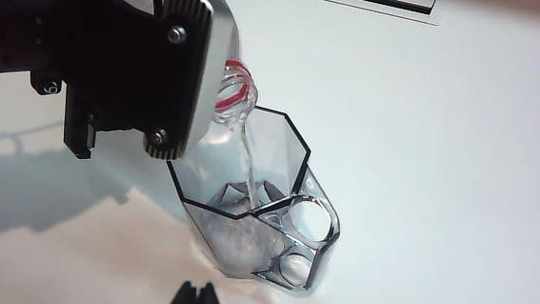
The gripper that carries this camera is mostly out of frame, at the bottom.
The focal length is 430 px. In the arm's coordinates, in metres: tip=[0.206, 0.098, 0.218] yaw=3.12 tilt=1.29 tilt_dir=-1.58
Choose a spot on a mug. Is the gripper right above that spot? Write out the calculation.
Mug: at (254, 211)
Going straight down, the gripper lands: below the image
Gap right in the image: about 0.011 m
Gap up in the image: about 0.081 m
Image right, in the arm's axes = (cos(yaw), sin(yaw)) = (cos(3.12), sin(3.12)) = (-1.000, 0.022)
Image up, in the arm's axes = (-sin(yaw), cos(yaw)) = (-0.022, -1.000)
Move = gap right * image right + gap up * image up = 0.011 * (-1.000, 0.022) + 0.081 * (-0.022, -1.000) = (-0.013, -0.081) m
New position = tip + move = (0.206, 0.098) + (-0.013, -0.081) = (0.193, 0.017) m
Length of the move = sqrt((-0.013)^2 + (-0.081)^2) = 0.082 m
Lined up (within 0.02 m)? 0.082 >= 0.02, so no
